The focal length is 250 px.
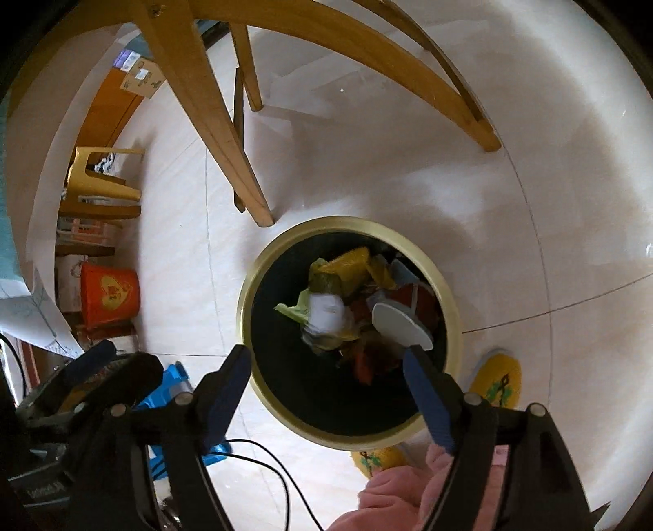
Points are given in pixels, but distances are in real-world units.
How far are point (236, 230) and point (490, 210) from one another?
0.571 meters

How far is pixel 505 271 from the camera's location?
13.63 inches

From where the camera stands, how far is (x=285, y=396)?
0.899ft

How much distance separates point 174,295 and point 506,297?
0.933 m

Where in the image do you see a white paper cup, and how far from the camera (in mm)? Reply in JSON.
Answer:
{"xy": [402, 325], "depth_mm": 283}

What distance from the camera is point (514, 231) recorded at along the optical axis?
33.5cm

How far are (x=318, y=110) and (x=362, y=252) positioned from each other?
0.426 meters

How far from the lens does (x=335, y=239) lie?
282 millimetres

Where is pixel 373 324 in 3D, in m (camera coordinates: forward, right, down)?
(0.315, 0.059, 0.055)

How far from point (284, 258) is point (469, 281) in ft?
1.005

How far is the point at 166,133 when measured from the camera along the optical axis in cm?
85.3

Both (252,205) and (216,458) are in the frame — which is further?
(216,458)

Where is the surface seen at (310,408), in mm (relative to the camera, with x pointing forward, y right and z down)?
(275, -20, 154)

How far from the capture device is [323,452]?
513 mm

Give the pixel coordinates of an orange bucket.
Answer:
[108, 296]

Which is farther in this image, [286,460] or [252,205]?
[286,460]

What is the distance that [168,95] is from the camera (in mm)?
923

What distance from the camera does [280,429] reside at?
0.565 meters

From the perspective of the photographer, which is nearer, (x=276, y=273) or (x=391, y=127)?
(x=276, y=273)
